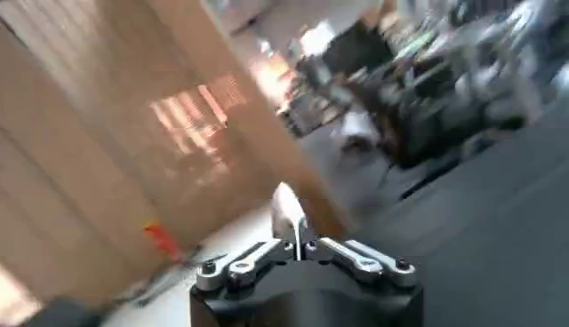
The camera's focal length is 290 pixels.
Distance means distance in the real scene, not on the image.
Give an estimate of the distance between pixel (283, 95) and pixel (187, 25).
585 centimetres

Guess how far pixel (271, 73) is from the lens.
653 centimetres

Answer this for the image: pixel (434, 38) closer to the camera than pixel (283, 95)?
yes

I need to know: is pixel (372, 147) nearer the camera than pixel (187, 25) is?
no

depth from camera for pixel (196, 13)
98 centimetres

